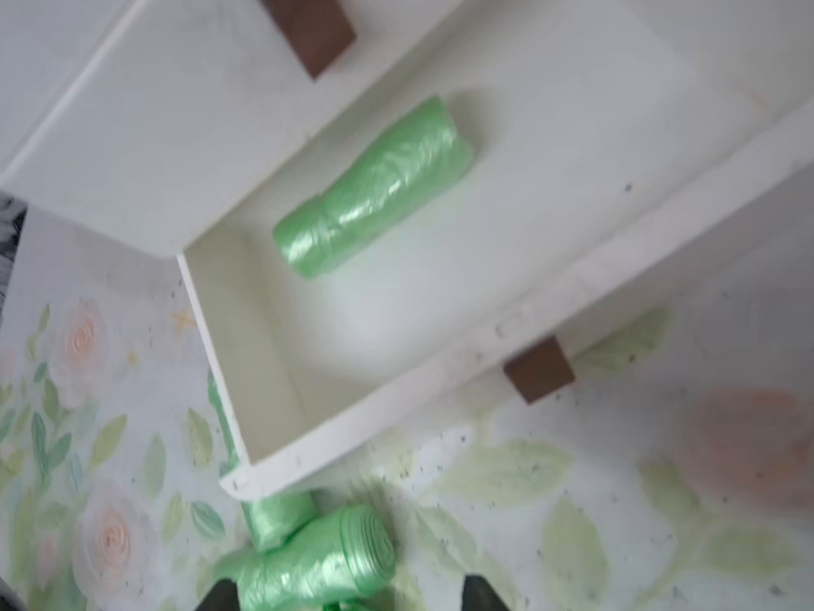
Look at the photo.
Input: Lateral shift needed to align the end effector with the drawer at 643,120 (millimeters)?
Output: 130 mm right.
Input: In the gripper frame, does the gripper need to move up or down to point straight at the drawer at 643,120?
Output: Up.
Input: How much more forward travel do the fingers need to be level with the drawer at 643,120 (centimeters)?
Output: 14.8 cm.
